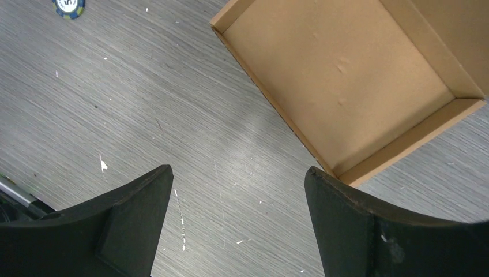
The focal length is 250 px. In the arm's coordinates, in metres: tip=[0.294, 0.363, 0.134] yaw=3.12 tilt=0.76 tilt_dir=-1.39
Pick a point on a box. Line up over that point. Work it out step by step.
Box: pixel (352, 66)
Going straight down, the gripper lands at: (259, 144)
Offset right in the image ≈ 0.089 m
Offset up in the image ≈ 0.078 m
Image right, in the arm's axes = (cos(yaw), sin(yaw)) = (cos(3.12), sin(3.12)) = (-1.000, 0.022)
Image up, in the arm's axes = (-sin(yaw), cos(yaw)) = (-0.022, -1.000)
Move = offset right × image right + offset up × image up = 0.089 × (-1.000, 0.022) + 0.078 × (-0.022, -1.000) = (-0.091, -0.076) m
Goal = tip + move = (0.294, 0.363) + (-0.091, -0.076) = (0.203, 0.287) m
Length of the move = √((-0.091)² + (-0.076)²) = 0.119 m
Lined up before the move (within 0.02 m)? 0.119 ≥ 0.02, so no
